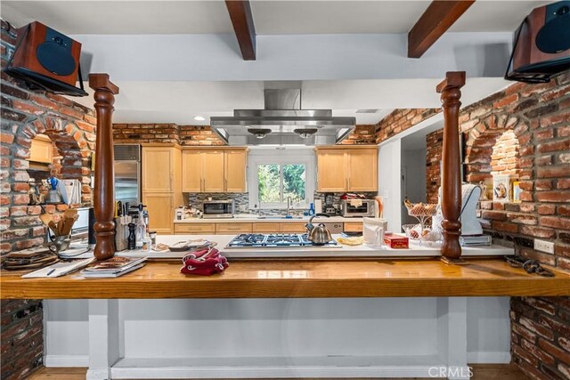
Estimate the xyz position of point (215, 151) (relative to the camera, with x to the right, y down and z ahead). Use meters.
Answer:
(-1.20, -0.67, 4.80)

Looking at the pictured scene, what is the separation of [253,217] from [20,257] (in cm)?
327

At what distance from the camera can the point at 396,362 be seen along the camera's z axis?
2.08m

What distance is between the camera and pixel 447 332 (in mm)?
1992

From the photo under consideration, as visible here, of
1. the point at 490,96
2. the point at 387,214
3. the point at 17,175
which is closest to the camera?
the point at 17,175

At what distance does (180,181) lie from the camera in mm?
4805

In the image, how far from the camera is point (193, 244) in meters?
2.21

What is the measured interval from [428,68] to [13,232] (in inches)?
125

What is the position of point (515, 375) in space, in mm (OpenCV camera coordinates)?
(1720, 1384, 2055)

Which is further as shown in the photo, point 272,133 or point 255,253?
point 272,133

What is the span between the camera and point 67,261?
1979 mm

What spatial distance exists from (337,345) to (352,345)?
12cm

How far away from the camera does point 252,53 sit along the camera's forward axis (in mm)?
1941

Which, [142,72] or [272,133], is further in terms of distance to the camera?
[272,133]

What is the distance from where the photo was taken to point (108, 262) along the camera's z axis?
1.76m

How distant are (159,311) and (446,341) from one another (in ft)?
7.08

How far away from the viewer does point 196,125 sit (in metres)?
4.84

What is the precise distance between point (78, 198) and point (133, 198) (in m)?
2.08

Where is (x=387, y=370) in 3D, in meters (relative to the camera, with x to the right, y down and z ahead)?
(0.77, 1.36, 2.07)

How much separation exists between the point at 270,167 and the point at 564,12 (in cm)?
421

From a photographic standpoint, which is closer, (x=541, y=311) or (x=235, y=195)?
(x=541, y=311)

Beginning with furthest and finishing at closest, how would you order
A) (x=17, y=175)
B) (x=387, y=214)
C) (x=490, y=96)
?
(x=387, y=214) > (x=490, y=96) > (x=17, y=175)

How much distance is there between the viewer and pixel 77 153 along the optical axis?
2.53 m
